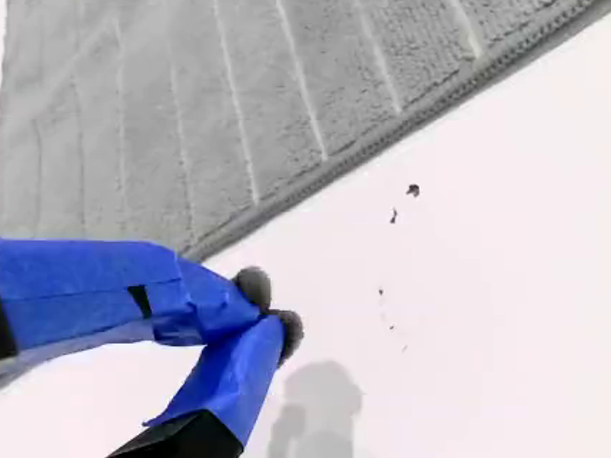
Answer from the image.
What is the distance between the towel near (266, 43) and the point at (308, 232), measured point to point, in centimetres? They're about 8.0 cm apart.
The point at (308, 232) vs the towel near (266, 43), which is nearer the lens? The point at (308, 232) is closer.
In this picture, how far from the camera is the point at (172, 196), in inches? 9.0 in, roughly.
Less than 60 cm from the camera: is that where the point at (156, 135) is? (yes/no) yes
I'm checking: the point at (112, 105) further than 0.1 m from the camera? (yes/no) yes
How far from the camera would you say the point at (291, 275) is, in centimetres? 18.4 cm or so.
